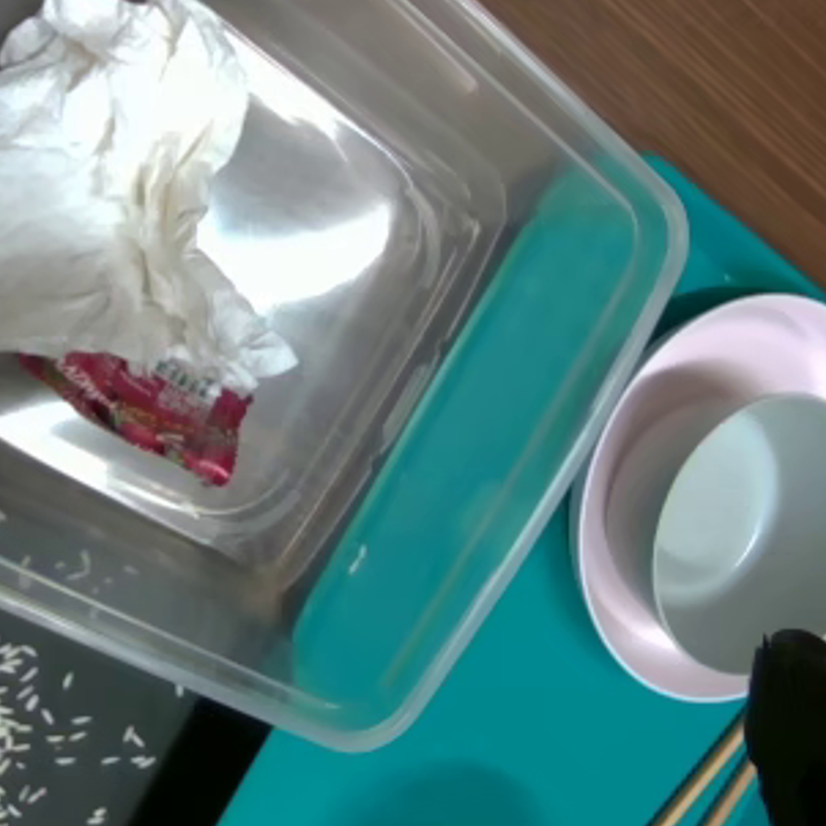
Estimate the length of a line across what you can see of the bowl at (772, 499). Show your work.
True span ~ 12.3 cm
Opposite edges: (736, 674), (792, 395)
Span in the image = sqrt((792 - 736)**2 + (674 - 395)**2) = 285 px
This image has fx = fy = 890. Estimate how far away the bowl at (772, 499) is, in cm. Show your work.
Distance = focal length * true span / span in the image = 890 * 12.3 / 285 = 38.4 cm
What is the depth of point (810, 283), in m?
0.40
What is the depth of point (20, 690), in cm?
31.6
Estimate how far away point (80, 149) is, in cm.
26.0
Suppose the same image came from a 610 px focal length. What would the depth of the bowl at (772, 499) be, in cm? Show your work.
Distance = focal length * true span / span in the image = 610 * 12.3 / 285 = 26.3 cm
